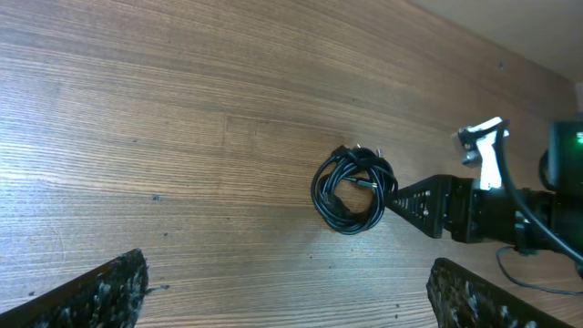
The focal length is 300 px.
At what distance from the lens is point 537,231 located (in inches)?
10.06

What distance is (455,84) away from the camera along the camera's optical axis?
1.842ft

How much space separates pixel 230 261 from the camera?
329mm

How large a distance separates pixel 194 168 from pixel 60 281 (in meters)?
0.156

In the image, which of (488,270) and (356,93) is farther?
(488,270)

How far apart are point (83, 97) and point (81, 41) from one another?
0.195 feet

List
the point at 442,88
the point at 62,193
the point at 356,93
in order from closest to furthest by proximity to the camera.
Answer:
the point at 62,193 → the point at 356,93 → the point at 442,88

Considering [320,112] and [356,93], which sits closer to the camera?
[320,112]

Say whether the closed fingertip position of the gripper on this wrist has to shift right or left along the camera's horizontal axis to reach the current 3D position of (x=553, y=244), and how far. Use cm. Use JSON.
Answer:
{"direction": "right", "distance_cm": 22.0}

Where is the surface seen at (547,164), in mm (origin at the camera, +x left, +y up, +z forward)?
(-226, 0, 259)

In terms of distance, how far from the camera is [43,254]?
258 mm

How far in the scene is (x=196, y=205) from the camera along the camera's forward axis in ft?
1.055

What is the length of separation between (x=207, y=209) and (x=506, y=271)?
1.854 feet

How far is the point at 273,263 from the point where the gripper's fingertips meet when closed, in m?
0.270

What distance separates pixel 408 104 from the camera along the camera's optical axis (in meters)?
0.494

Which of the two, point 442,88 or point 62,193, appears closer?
point 62,193

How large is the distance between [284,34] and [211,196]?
24.1 cm

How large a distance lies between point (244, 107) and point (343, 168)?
0.147m

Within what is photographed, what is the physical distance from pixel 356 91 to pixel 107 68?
1.059 ft

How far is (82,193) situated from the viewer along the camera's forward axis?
277 millimetres

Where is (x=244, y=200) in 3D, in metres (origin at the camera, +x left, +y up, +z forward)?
(0.056, -0.042, 0.346)

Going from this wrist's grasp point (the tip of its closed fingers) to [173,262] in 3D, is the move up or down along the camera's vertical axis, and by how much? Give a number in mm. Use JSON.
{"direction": "down", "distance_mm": 67}

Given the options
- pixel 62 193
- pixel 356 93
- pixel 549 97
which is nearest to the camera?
pixel 62 193

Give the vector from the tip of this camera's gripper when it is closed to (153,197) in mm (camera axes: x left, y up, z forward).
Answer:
(142, 0, 209)

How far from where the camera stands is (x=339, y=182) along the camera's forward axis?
40.9cm

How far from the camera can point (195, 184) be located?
324mm

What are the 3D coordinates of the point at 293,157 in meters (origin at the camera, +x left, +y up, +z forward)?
(-0.002, 0.010, 0.384)
